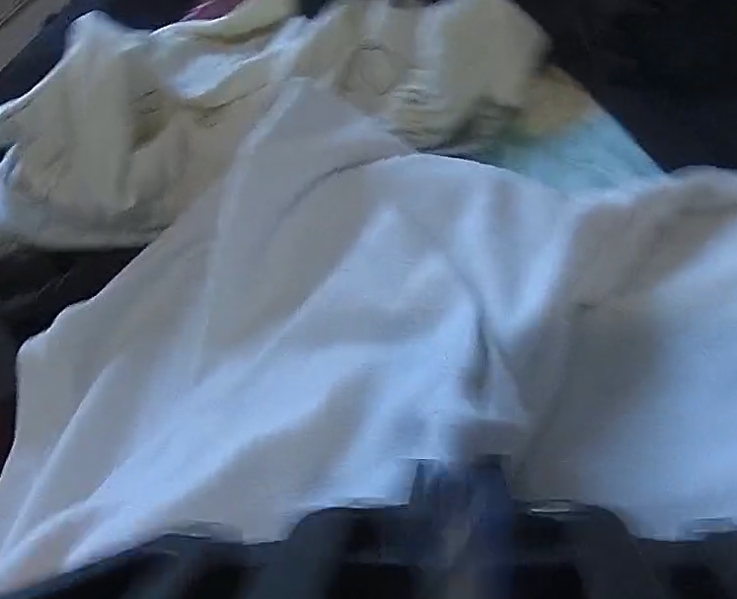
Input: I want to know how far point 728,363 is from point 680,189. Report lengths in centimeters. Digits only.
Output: 6.3
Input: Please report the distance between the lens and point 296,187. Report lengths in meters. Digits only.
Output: 0.278
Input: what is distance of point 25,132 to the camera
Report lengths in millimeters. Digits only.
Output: 348
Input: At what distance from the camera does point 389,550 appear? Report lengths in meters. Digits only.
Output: 0.089
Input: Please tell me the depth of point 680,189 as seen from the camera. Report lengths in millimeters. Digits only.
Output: 208
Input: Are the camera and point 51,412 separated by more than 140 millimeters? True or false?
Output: True.
